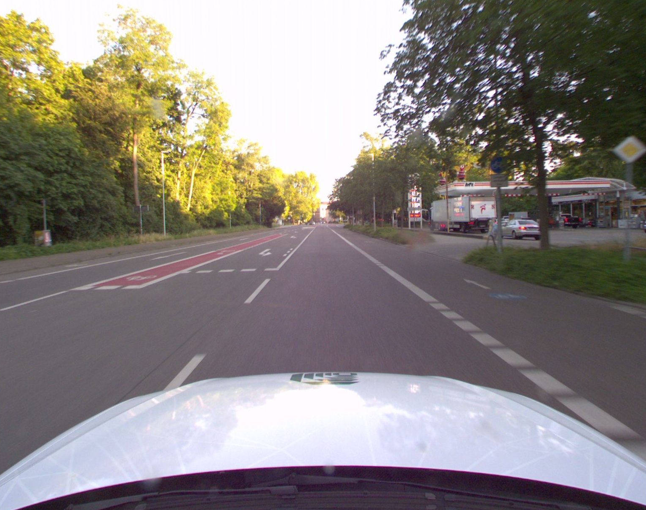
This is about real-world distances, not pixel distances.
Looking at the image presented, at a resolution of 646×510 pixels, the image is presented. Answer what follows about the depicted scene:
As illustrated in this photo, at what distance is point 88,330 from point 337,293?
15.0ft

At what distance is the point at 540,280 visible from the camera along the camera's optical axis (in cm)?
965

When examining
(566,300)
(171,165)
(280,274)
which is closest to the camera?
(566,300)

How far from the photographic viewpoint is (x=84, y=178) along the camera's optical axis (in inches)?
961

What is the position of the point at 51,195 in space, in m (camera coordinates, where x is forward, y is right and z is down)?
(22.48, -15.29, -3.29)

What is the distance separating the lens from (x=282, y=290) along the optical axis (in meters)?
9.13

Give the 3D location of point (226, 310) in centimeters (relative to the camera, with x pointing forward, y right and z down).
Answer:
(718, -169, 93)

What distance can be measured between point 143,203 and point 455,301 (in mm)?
38099

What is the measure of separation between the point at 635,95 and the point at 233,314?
31.9 feet

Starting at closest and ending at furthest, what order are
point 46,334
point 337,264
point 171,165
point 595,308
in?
point 46,334 < point 595,308 < point 337,264 < point 171,165

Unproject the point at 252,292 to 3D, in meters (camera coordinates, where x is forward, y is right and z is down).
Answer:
(9.01, -1.56, 0.78)

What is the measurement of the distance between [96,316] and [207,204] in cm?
5157

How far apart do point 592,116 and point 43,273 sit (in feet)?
58.8

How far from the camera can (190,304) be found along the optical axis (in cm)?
775

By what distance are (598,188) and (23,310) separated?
57.1 m

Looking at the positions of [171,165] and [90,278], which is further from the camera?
[171,165]

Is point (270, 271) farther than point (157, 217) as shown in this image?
No

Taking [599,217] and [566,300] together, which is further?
[599,217]

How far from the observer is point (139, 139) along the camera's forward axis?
119ft

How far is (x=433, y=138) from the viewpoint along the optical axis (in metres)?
12.6

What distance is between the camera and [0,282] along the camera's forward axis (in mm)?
12569

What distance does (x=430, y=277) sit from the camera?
1103 centimetres

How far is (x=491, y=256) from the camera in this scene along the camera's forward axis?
13.6 meters
